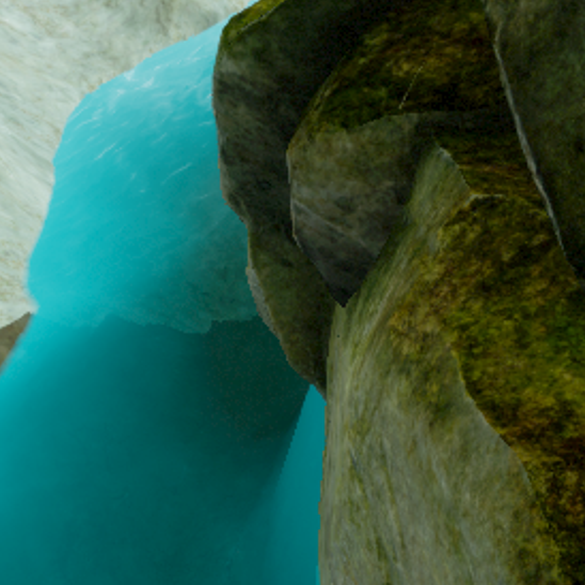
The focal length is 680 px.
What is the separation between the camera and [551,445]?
2978 millimetres

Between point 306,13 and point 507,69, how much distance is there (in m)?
3.81

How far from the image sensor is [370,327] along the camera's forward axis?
533cm

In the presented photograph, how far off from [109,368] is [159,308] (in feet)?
10.7

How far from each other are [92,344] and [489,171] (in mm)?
13918

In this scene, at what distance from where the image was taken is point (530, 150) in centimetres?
347

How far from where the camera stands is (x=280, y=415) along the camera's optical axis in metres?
18.1

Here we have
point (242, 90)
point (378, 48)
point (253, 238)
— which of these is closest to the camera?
point (378, 48)

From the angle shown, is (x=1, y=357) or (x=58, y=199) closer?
(x=1, y=357)

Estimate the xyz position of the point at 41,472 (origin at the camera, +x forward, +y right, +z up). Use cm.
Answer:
(1427, -518, -360)

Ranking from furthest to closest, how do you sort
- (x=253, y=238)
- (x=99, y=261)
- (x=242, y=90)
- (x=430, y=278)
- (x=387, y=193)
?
(x=99, y=261), (x=253, y=238), (x=242, y=90), (x=387, y=193), (x=430, y=278)

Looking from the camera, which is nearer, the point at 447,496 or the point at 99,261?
the point at 447,496

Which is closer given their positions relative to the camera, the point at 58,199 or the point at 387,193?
the point at 387,193

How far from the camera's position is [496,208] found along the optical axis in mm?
4191

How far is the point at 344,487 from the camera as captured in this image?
207 inches

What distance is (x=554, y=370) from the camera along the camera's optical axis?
3.26 m

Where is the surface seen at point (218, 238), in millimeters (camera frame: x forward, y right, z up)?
(24900, -2750, 2131)

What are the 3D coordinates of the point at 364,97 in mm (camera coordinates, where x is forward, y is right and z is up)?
(5997, 633, 1777)

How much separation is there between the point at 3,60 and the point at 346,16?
23408 mm

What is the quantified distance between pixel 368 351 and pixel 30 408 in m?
11.8

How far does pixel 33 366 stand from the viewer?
50.1ft

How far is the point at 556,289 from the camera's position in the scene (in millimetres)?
3587

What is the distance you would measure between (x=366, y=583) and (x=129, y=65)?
89.5 ft
